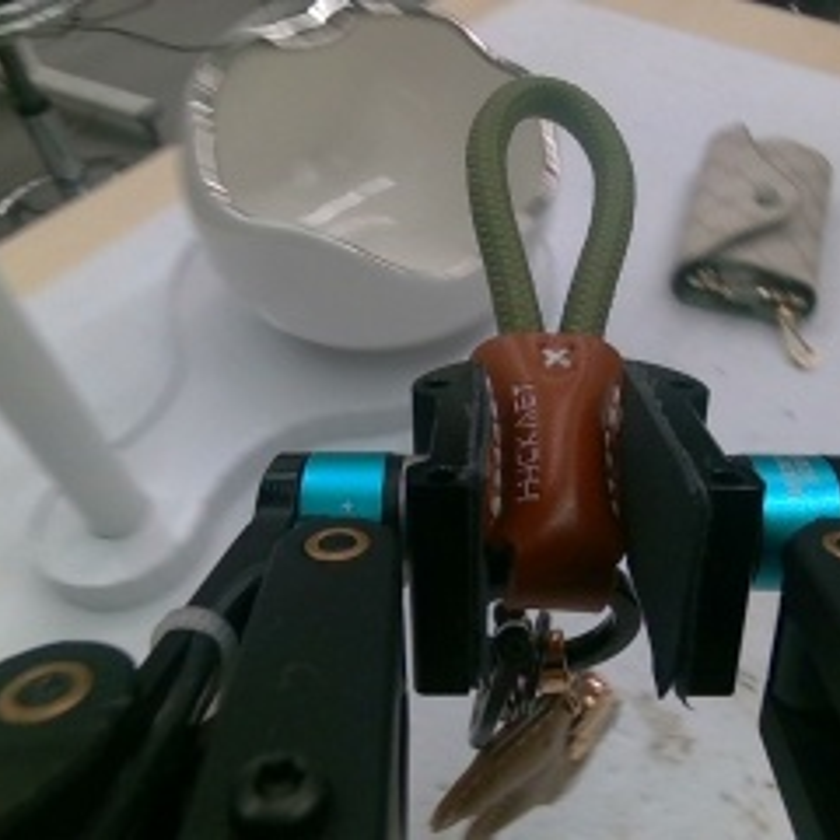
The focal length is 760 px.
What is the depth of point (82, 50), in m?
1.83
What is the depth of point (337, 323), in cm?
26.2
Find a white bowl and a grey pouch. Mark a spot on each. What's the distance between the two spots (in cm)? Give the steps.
White bowl: at (341, 96), depth ≈ 31.1 cm
Grey pouch: at (757, 215), depth ≈ 32.7 cm
Difference across the image ≈ 18.2 cm
Depth difference = 32.7 - 31.1 = 1.6 cm
Straight-line distance = √(difference across the image² + depth difference²) = √(18.2² + 1.6²) = 18.3 cm
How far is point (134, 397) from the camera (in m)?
0.29
